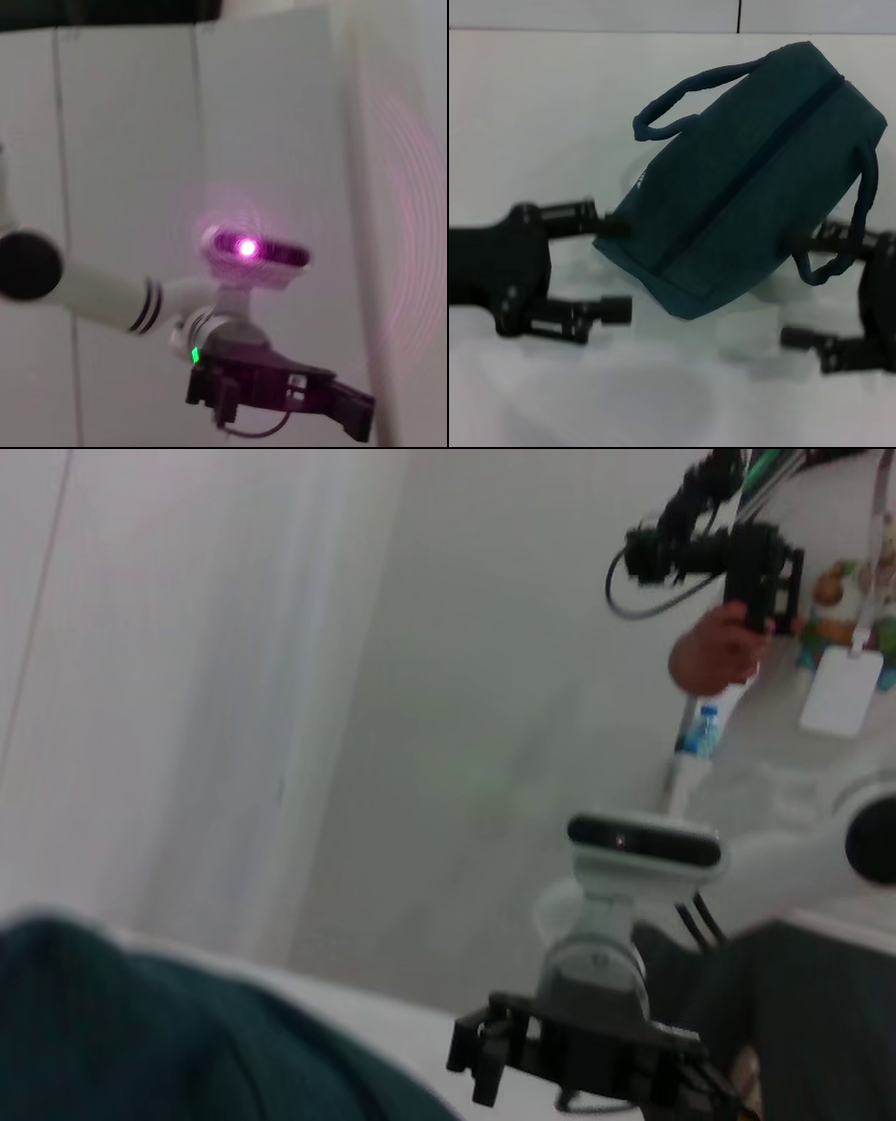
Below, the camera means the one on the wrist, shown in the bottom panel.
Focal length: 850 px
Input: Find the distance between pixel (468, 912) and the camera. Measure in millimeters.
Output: About 1799 millimeters.
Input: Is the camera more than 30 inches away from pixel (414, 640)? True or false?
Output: True.
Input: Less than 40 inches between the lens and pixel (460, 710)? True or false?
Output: False.
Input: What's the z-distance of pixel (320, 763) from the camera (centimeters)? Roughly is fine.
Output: About 164 centimeters.
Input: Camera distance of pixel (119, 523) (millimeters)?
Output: About 742 millimeters.
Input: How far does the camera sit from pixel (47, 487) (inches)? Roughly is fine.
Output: About 25 inches.
